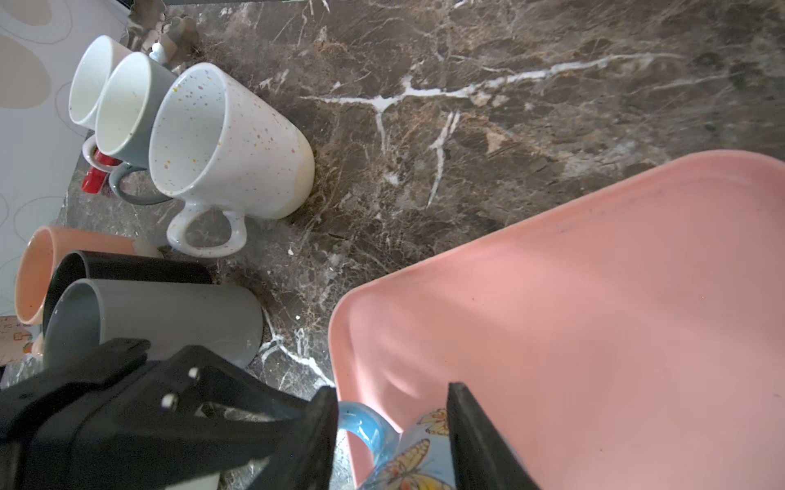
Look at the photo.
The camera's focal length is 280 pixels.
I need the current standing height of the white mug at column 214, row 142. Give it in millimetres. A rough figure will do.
approx. 95 mm
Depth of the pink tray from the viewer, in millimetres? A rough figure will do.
approx. 146 mm
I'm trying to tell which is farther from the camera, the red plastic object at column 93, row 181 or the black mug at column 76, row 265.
the red plastic object
